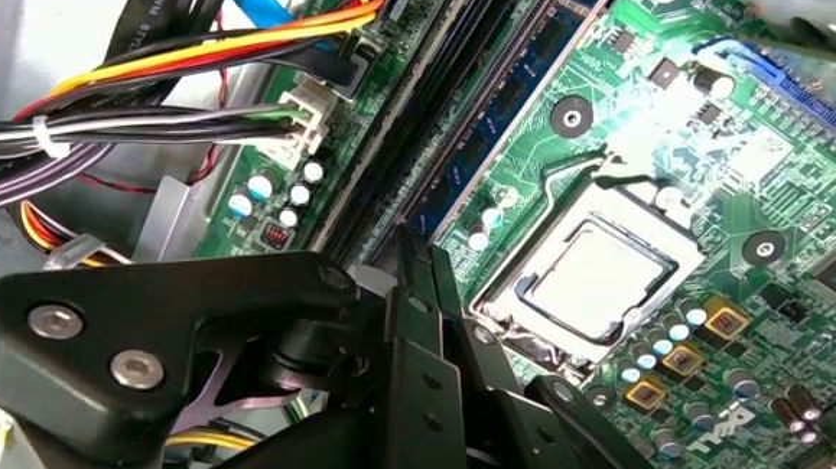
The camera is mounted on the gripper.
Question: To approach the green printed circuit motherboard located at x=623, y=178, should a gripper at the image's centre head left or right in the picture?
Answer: Right.

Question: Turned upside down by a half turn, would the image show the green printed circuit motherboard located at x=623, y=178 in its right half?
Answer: No.

